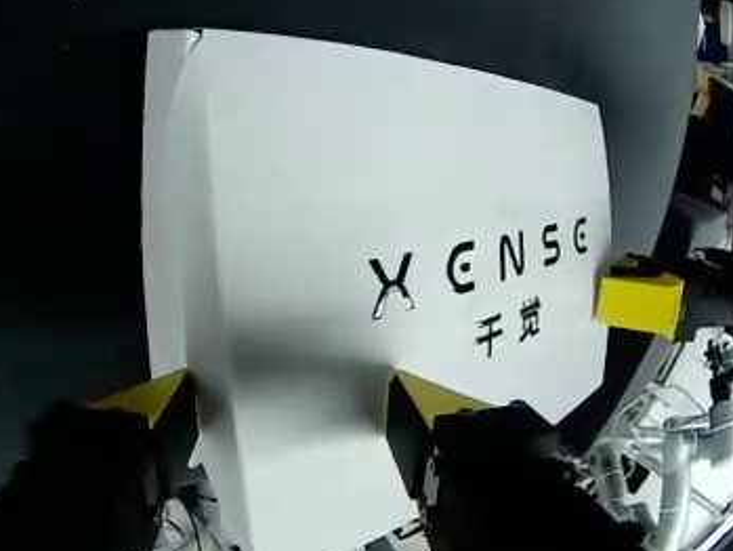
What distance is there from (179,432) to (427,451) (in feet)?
0.202

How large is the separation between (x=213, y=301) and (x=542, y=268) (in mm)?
143

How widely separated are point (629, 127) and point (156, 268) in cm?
38.6

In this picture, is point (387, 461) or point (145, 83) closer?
point (145, 83)

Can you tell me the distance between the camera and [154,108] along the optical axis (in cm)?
10.7

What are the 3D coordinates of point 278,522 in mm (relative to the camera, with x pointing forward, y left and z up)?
(125, 25, -80)

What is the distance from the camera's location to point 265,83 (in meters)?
0.096

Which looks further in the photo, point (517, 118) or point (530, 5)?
point (530, 5)

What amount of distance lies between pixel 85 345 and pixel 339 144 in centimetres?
11.4

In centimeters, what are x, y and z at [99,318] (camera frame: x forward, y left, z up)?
(13.5, 9.2, -1.8)

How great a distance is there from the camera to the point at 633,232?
0.446 metres

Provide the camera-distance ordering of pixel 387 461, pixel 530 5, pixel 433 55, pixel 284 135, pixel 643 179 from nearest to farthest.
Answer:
1. pixel 284 135
2. pixel 387 461
3. pixel 433 55
4. pixel 530 5
5. pixel 643 179

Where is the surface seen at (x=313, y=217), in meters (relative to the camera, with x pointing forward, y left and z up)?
(0.112, 0.013, 0.015)

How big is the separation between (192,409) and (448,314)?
8.8cm

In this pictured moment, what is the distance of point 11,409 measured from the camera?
0.126 meters

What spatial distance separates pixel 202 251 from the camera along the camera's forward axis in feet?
0.331

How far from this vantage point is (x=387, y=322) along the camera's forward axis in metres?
0.134

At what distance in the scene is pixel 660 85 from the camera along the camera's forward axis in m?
0.360

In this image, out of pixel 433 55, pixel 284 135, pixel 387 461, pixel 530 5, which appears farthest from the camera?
pixel 530 5

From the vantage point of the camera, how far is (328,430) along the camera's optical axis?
126 millimetres

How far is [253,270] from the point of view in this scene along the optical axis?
105 mm

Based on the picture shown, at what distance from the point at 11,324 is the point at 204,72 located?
10.9 centimetres
